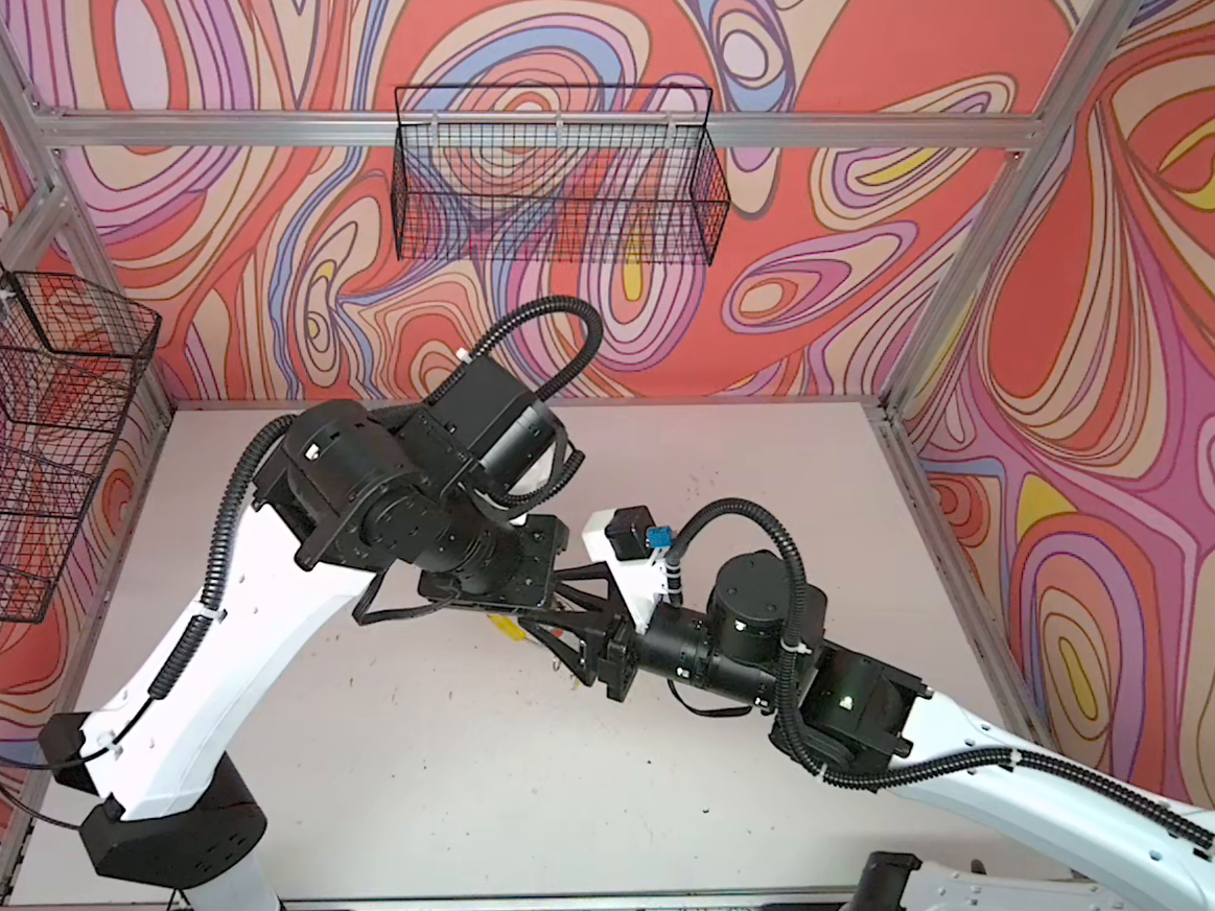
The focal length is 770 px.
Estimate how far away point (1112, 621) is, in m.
0.835
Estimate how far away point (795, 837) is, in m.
0.827
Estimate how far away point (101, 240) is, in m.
1.042
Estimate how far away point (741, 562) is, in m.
0.530
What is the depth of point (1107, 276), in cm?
84.6
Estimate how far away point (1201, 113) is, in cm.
72.6
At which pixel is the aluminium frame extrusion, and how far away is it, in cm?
(27, 86), 87.7 cm
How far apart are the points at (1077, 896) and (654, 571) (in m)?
0.369
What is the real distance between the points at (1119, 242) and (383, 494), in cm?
89.9
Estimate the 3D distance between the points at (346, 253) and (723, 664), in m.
0.790
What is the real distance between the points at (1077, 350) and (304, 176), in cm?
96.4
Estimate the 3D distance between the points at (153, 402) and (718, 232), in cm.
90.1
